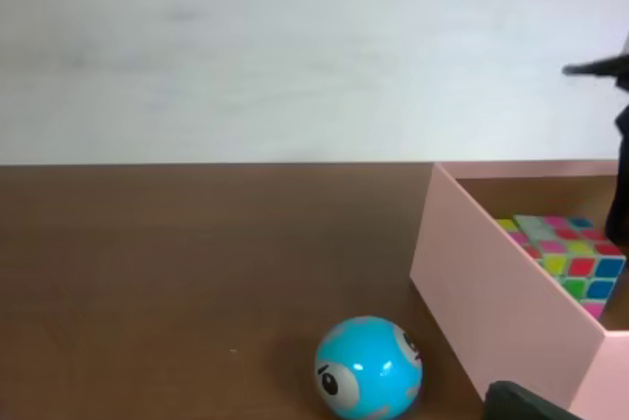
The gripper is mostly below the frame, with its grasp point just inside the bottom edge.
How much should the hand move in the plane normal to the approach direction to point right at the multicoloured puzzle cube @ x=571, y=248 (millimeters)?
225 millimeters to the right, 90 millimeters down

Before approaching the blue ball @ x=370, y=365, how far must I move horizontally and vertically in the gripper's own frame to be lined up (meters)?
0.066 meters to the right, 0.107 meters down

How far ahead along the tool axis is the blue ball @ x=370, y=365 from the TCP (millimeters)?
137 millimeters

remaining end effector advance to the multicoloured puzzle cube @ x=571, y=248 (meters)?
0.236 meters

